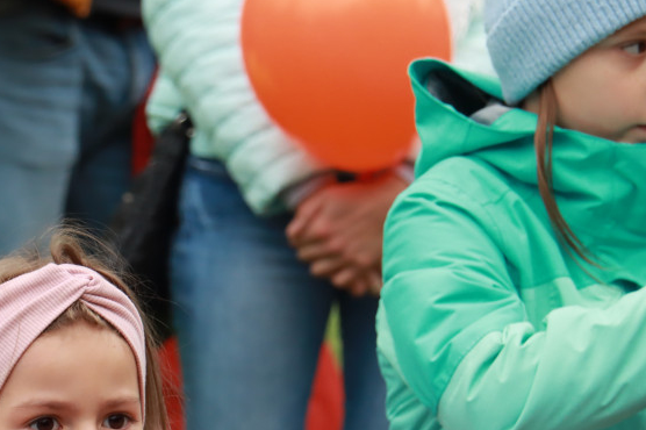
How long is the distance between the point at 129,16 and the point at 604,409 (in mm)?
3476

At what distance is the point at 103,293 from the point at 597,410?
26.0 inches

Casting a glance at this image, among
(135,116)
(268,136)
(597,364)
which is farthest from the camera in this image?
(135,116)

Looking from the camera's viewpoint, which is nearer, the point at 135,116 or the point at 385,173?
the point at 385,173

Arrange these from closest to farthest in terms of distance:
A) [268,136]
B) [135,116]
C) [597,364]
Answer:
[597,364], [268,136], [135,116]

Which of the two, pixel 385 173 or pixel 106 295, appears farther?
pixel 385 173

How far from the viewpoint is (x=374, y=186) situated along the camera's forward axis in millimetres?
5479

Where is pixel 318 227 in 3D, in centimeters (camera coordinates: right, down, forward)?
(-1, 2, 531)

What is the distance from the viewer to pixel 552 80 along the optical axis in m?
4.30

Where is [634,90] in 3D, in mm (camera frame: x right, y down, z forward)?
(435, -174, 4137)

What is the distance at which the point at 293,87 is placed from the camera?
5134mm

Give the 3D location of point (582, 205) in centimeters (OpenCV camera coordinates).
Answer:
(36, -1, 413)

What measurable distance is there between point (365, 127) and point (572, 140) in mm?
1054

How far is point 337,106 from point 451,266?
1.19 metres

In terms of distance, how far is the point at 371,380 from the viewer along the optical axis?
5538 mm

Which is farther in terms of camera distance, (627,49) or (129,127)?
(129,127)

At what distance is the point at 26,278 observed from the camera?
3772 millimetres

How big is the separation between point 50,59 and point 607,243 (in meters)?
2.61

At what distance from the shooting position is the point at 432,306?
390 centimetres

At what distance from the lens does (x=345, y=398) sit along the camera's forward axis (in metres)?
5.62

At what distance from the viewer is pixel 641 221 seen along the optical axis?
164 inches

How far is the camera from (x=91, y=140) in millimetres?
7004

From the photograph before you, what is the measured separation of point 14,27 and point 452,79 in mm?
2044
